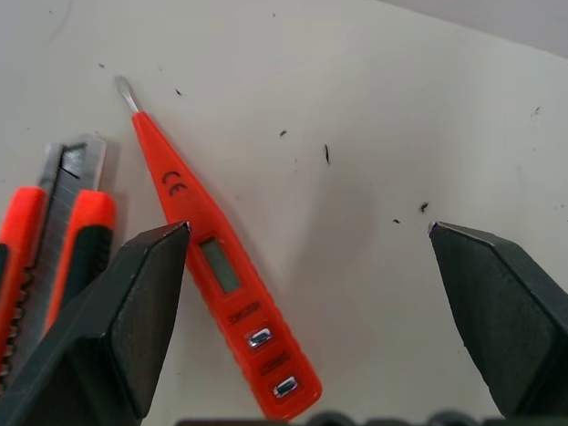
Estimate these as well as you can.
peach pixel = Can't see any peach.
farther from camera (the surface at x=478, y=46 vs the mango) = Not in frame.
slim orange tester screwdriver pixel = x=220, y=271
the surface at x=293, y=179 depth estimate = 4.9 inches.
true distance the surface at x=295, y=160 to the orange-and-black utility knife at x=46, y=261 = 3.3 inches.
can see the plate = False.
